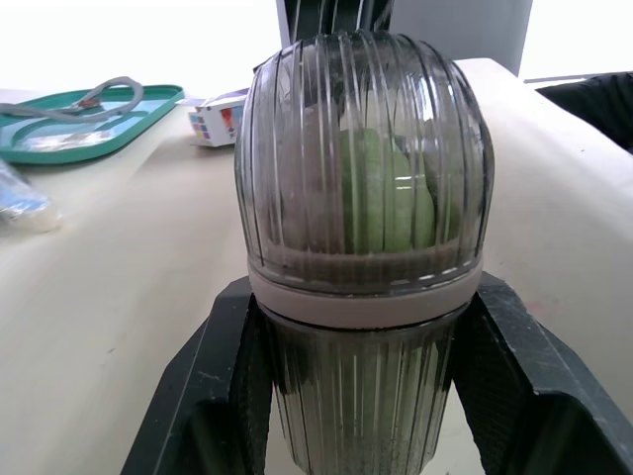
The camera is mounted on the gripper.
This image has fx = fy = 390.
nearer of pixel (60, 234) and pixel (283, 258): Pixel (283, 258)
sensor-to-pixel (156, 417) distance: 5.6 cm
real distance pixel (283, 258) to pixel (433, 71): 4.0 cm
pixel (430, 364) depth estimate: 7.0 cm
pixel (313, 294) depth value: 6.1 cm
